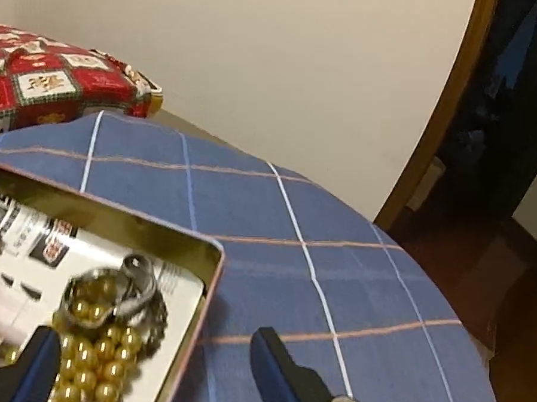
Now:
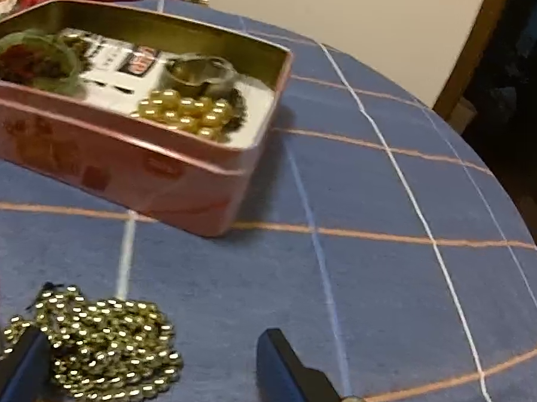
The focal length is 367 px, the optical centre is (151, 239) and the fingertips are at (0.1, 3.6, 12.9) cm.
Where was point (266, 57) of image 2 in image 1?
[194, 247]
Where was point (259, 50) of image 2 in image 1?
[185, 241]
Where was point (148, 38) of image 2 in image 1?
[64, 212]
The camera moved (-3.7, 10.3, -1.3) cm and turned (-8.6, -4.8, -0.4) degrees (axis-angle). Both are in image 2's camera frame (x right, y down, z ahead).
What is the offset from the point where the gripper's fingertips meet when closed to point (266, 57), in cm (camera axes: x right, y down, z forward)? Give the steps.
Match in image 1: (194, 247)
Lens distortion: too large to triangulate
Depth ≈ 22.8 cm
Right of the camera ≈ 8.2 cm
Down from the camera ≈ -13.0 cm
Offset = (right, down, depth) - fingertips = (8.2, -13.0, 22.8) - (0.1, 3.6, 12.9) = (8.1, -16.6, 9.9) cm
Between the fingers? no
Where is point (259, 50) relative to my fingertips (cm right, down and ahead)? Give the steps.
Match in image 1: (185, 241)
Lens distortion: too large to triangulate
Depth ≈ 22.6 cm
Right of the camera ≈ 7.6 cm
Down from the camera ≈ -13.4 cm
Offset = (right, down, depth) - fingertips = (7.6, -13.4, 22.6) - (0.1, 3.6, 12.9) = (7.5, -17.0, 9.7) cm
Between the fingers? no
